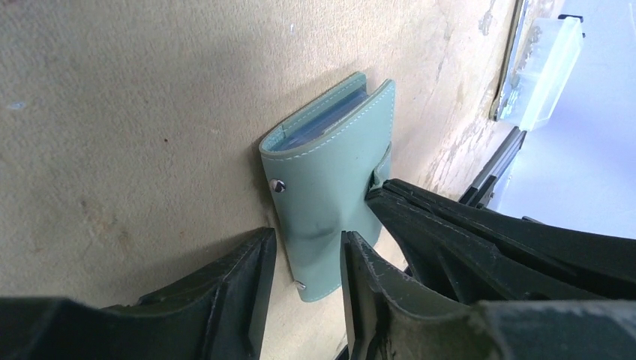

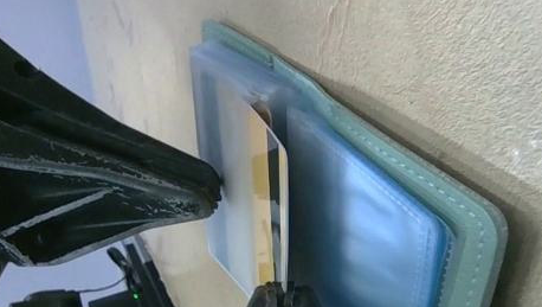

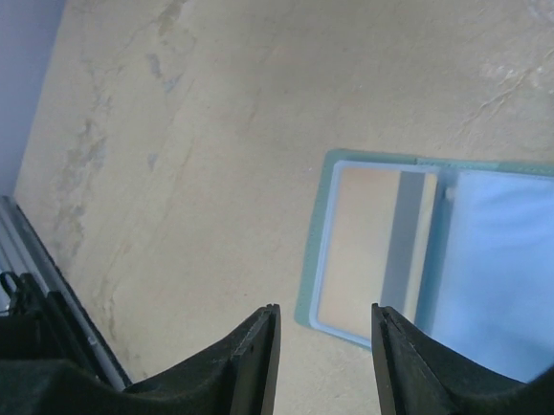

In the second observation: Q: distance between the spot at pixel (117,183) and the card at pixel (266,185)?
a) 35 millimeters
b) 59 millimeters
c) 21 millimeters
b) 59 millimeters
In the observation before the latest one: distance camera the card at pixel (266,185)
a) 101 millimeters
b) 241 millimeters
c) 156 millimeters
c) 156 millimeters
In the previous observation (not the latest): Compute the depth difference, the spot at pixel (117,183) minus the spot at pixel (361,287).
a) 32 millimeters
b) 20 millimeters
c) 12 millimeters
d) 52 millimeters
d) 52 millimeters
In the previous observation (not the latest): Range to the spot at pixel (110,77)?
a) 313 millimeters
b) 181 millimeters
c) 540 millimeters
c) 540 millimeters
